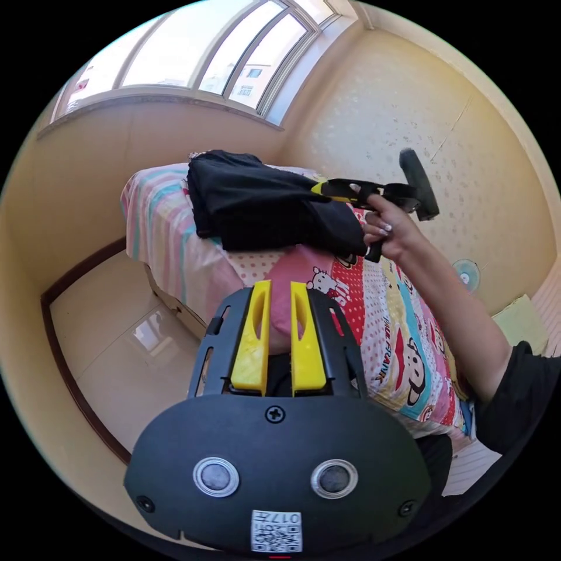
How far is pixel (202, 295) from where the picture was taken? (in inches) 16.1
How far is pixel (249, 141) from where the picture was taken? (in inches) 48.7
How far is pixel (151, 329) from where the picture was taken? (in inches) 29.9
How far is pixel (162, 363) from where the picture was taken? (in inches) 26.9
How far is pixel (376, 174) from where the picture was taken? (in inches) 55.6
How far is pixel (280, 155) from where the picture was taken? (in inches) 67.6
